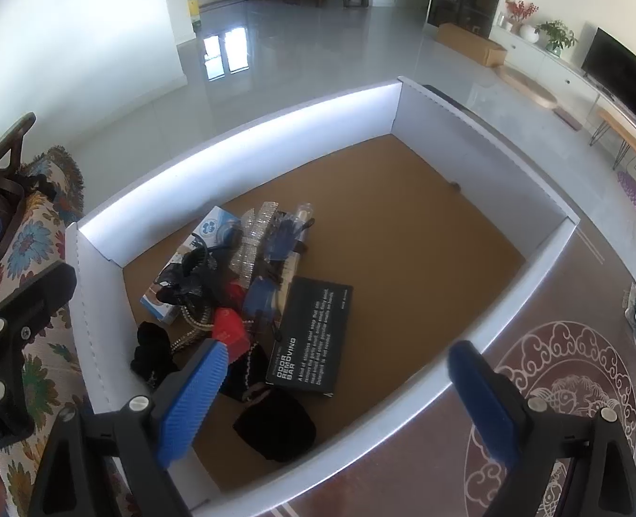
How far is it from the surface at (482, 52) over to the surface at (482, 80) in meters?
0.45
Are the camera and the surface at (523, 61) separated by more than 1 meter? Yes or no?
Yes.
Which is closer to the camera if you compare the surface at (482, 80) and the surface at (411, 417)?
surface at (411, 417)
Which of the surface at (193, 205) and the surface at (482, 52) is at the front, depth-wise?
surface at (193, 205)
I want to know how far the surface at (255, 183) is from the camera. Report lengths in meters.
0.36
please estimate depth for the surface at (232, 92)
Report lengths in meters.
1.50
